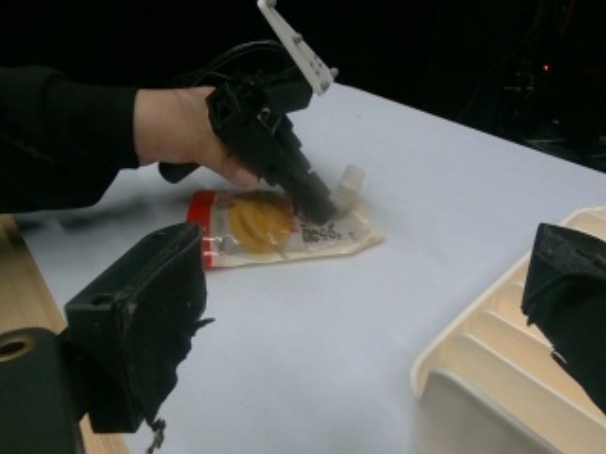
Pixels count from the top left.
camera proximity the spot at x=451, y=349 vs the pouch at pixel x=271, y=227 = The spot at x=451, y=349
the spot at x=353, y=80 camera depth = 162.1 centimeters
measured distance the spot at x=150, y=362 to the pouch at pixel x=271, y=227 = 27.3 centimeters
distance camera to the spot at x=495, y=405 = 13.2 centimeters
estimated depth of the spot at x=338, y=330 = 27.6 centimeters
